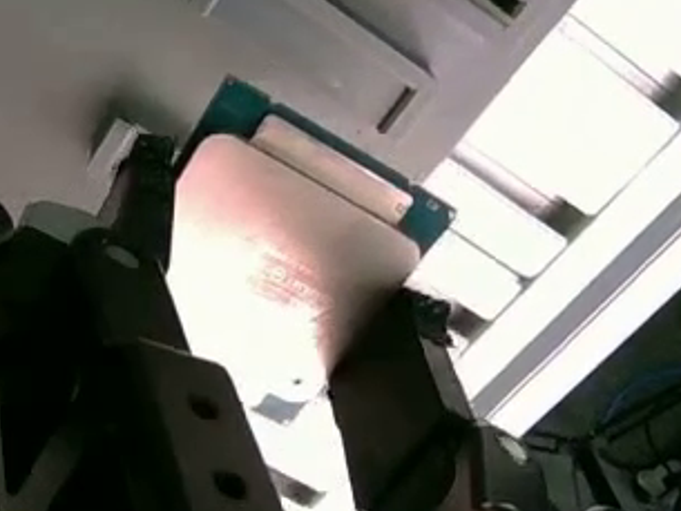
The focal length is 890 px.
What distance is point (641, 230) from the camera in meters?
0.255

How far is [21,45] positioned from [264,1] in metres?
0.059

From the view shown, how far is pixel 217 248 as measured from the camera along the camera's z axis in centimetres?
14.4

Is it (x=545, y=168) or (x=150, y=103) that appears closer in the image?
(x=150, y=103)

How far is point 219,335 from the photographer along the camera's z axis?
0.151 meters

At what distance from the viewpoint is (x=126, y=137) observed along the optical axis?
207 mm

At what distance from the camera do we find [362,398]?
0.149 metres

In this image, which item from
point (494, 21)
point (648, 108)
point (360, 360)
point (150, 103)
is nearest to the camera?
point (360, 360)

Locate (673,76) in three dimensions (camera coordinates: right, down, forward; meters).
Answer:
(0.081, -0.043, 0.237)

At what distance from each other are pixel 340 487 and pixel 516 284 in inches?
3.49

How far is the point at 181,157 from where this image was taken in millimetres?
138

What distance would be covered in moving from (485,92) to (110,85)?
0.090m

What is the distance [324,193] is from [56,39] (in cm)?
10.0

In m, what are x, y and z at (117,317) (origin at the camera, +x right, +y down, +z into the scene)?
(-0.024, 0.007, 0.095)

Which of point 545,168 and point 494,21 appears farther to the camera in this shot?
point 545,168

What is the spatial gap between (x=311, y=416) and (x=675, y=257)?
11.2 centimetres

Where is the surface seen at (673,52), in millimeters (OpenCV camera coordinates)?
(79, -49, 233)

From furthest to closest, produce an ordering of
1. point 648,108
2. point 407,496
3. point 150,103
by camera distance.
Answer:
point 648,108 > point 150,103 > point 407,496

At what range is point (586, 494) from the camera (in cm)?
123.1

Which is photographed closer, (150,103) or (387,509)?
(387,509)

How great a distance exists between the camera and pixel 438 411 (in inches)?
5.11

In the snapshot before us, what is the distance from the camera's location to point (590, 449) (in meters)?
1.237

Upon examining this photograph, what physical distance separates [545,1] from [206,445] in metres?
0.165
